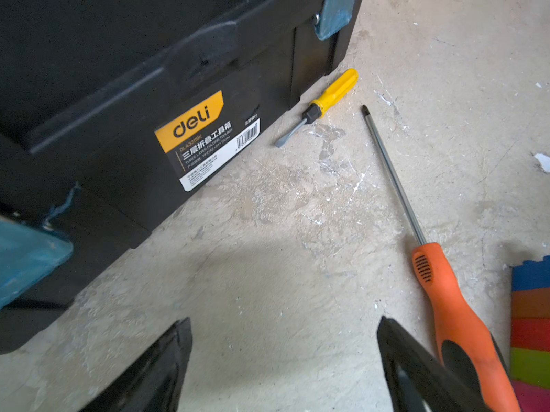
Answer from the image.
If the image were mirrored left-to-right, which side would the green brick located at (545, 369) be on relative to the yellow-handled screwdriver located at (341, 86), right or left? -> left
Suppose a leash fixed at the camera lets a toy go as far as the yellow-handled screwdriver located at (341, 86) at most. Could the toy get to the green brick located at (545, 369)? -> yes
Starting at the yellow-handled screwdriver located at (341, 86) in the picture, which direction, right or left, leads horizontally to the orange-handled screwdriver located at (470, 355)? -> right
